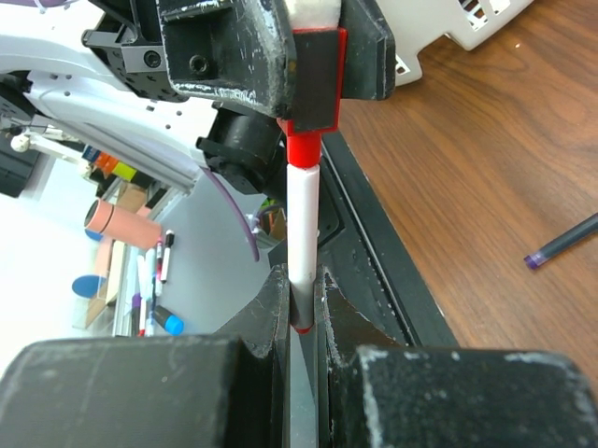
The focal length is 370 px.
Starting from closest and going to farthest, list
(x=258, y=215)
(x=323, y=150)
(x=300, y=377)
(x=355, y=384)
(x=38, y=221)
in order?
(x=355, y=384) < (x=300, y=377) < (x=323, y=150) < (x=258, y=215) < (x=38, y=221)

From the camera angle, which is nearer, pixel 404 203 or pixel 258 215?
pixel 404 203

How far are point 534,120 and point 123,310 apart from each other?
75.0cm

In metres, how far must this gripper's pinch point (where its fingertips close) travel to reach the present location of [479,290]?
0.198

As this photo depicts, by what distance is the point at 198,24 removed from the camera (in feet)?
0.386

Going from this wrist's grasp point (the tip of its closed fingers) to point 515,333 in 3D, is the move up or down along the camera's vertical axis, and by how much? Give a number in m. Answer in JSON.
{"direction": "down", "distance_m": 0.056}

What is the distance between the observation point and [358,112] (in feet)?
1.583

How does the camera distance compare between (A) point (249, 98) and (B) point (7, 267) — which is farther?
(B) point (7, 267)

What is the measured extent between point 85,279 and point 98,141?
74.32 inches

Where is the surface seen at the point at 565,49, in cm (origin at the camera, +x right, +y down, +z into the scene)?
(22.4, -15.6, 31.4)

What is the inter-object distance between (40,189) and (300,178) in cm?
300.4

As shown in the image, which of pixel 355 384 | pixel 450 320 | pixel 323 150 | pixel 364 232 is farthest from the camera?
pixel 323 150

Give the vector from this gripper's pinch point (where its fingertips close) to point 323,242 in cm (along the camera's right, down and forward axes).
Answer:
(2.1, -0.4, 27.5)

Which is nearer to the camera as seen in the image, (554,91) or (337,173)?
(554,91)

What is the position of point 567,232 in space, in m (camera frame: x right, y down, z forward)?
(0.183, 0.002, 0.255)

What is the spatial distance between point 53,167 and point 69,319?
116.1cm

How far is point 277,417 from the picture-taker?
0.203ft

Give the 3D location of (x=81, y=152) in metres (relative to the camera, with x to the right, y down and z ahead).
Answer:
(-0.782, -0.269, 1.266)

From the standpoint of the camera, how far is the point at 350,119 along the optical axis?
1.599 feet

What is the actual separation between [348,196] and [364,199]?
26 mm

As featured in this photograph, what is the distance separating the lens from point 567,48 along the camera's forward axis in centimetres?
31.4

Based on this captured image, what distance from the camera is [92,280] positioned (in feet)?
7.198

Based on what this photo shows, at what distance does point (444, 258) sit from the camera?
32.0cm

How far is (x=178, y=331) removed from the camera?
0.561m

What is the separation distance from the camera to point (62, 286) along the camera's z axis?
7.396 feet

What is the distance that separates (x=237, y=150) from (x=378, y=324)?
0.722 ft

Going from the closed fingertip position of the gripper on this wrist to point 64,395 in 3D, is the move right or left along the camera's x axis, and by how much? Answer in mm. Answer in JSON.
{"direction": "left", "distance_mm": 19}
